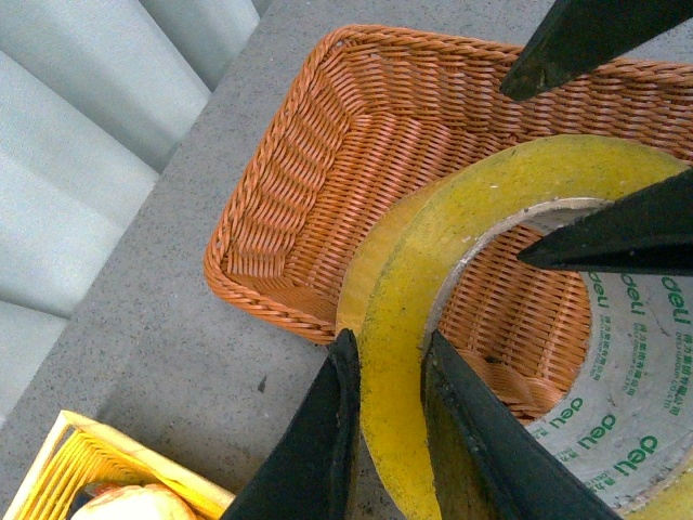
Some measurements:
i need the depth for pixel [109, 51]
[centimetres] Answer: About 37.1 centimetres from the camera.
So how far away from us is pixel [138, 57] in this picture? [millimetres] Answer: Around 390 millimetres.
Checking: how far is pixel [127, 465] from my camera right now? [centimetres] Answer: Depth: 29.3 centimetres.
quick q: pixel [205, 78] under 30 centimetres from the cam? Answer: No.
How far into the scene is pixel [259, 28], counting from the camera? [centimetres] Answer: I'd estimate 48.8 centimetres.
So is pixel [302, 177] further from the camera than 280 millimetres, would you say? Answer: Yes.
